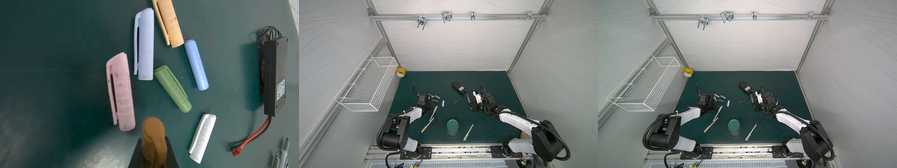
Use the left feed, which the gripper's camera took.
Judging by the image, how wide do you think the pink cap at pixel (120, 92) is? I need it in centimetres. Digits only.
1.8
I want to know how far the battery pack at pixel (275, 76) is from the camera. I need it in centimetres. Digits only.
22.7
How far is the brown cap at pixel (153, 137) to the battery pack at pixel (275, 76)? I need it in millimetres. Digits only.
276
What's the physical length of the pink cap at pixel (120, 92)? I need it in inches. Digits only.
2.2
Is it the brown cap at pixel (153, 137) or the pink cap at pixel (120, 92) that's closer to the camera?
brown cap
